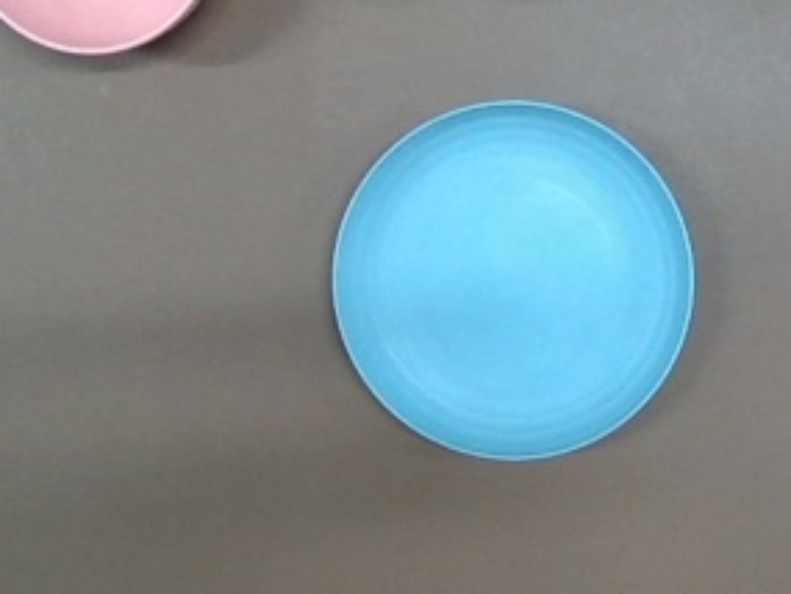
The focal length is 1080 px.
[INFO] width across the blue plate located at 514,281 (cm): 20.2
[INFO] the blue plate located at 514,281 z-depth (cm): 61.5
